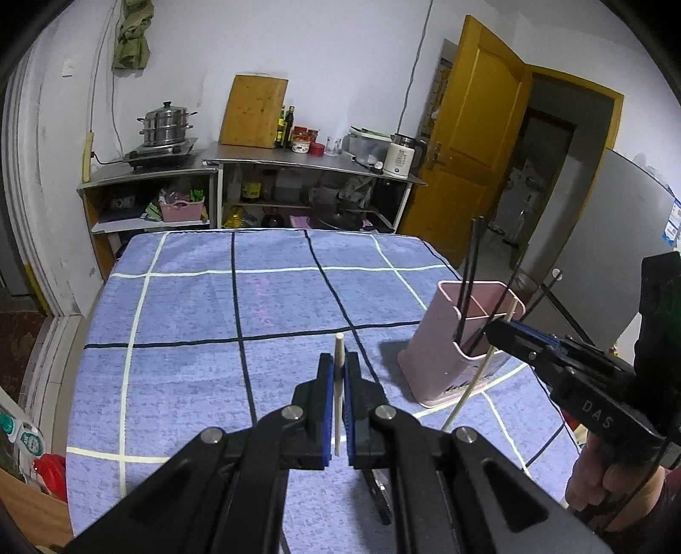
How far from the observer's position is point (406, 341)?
0.401 m

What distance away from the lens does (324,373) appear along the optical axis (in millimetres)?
101

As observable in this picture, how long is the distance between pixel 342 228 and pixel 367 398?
1390mm

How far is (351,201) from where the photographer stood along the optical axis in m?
1.615

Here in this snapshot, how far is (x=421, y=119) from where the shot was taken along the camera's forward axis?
1508 mm

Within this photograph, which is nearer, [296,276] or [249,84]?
[296,276]

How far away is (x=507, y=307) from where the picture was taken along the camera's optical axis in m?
0.330

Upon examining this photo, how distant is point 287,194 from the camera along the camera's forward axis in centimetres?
147.9

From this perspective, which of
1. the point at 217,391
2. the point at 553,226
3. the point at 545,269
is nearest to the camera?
the point at 217,391

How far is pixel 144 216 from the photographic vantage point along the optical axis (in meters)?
0.989

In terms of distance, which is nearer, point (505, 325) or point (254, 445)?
point (254, 445)

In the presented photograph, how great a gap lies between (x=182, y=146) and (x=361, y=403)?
1.294 metres

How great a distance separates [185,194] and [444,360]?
4.022ft

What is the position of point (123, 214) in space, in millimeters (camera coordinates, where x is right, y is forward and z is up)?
(-1064, 937, 389)

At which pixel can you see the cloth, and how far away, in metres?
(192,307), 0.352 metres

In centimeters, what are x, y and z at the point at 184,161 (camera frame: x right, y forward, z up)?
(-69.5, 93.8, 59.8)

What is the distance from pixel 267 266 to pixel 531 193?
4.286 metres

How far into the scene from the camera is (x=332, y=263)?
52.3 cm
